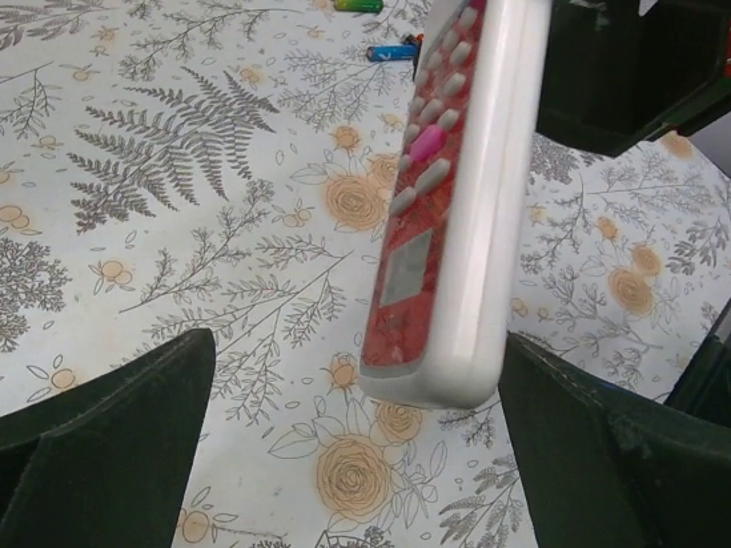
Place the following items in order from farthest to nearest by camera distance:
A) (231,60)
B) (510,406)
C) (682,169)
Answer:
(682,169) > (231,60) > (510,406)

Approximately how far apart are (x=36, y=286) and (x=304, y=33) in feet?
0.901

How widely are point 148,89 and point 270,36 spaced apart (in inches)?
4.37

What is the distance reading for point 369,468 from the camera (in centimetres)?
26.5

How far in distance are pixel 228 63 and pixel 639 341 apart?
35.3cm

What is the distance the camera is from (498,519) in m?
0.275

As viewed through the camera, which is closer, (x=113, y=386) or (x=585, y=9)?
(x=113, y=386)

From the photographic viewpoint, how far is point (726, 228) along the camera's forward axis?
1.561ft

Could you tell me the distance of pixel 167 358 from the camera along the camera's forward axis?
0.118 m

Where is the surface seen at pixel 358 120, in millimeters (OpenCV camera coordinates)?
(-5, -113, 384)

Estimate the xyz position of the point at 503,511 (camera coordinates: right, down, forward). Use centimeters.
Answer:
(7.4, 12.8, 27.8)

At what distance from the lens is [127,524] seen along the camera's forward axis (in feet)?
0.313

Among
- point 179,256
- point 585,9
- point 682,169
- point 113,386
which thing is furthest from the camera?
point 682,169

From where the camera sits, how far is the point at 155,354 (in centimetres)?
12.1

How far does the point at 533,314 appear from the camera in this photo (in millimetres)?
350

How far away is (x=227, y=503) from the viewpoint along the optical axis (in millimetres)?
236

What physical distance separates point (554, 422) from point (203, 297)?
21.5cm

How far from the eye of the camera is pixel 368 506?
256mm

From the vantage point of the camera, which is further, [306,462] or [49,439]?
[306,462]

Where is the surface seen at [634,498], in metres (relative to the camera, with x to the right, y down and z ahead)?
(0.039, 0.033, 0.076)

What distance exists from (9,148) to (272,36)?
0.202 m

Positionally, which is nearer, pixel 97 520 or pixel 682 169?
pixel 97 520

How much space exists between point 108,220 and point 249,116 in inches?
4.74
